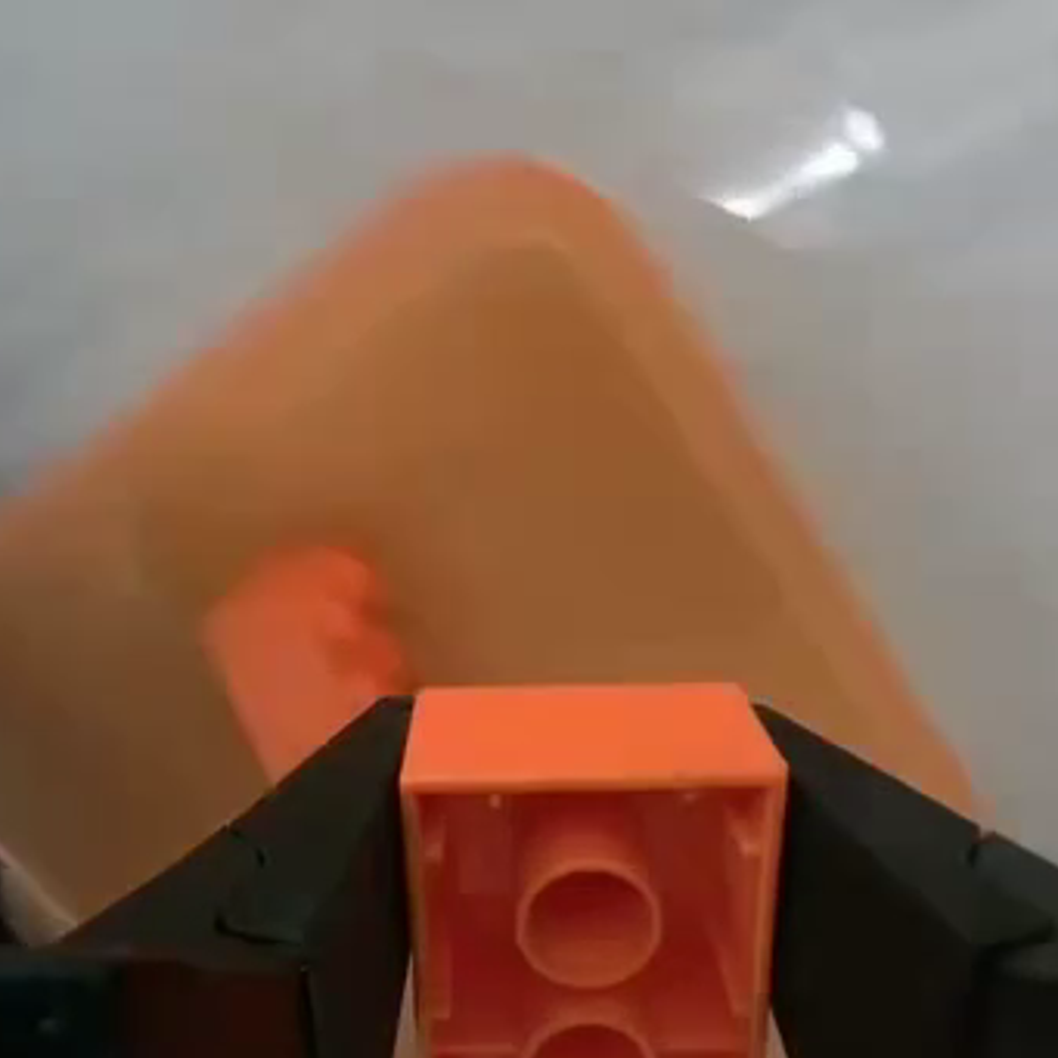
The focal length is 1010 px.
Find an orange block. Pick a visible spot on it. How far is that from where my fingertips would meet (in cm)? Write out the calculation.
Where the fingertips would meet: at (576, 742), depth ≈ 11.0 cm
Orange block: at (587, 792), depth ≈ 8.2 cm
Ahead = object depth - fingertip depth = 8.2 - 11.0 = -2.8 cm
Right of the fingertips ≈ -0.2 cm
Down from the fingertips ≈ -0.1 cm
Total distance = √(ahead² + right² + down²) = √((-2.8)² + (-0.2)² + (-0.1)²) = 2.8 cm
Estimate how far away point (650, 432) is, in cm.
18.8
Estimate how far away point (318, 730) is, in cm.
17.6
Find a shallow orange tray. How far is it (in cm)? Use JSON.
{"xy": [457, 417], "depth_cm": 19.0}
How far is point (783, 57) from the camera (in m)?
0.161
